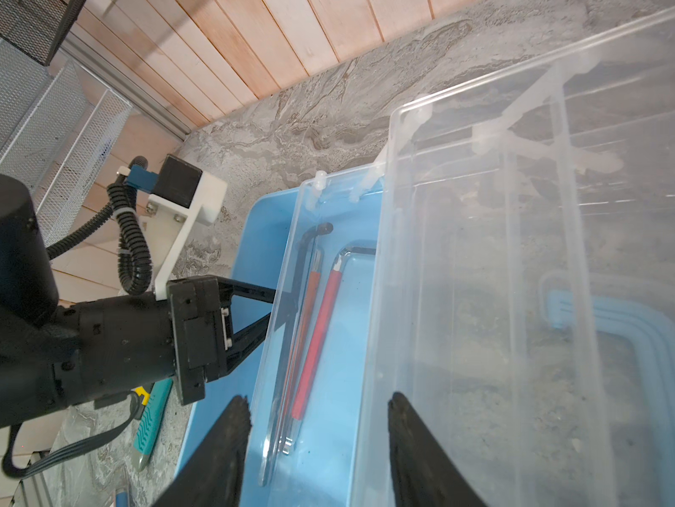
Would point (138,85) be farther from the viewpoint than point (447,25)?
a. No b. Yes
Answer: b.
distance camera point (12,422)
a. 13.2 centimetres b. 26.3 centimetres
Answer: a.
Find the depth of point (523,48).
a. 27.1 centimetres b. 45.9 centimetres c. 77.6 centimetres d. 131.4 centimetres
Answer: a.
